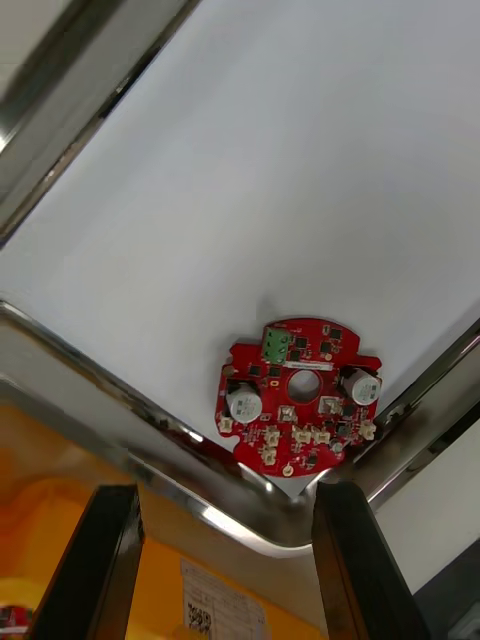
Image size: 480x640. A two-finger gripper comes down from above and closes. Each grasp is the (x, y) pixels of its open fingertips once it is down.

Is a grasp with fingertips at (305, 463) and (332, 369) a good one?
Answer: No

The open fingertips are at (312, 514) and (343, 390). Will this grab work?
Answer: No

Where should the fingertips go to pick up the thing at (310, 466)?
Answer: [[277, 480], [365, 354]]

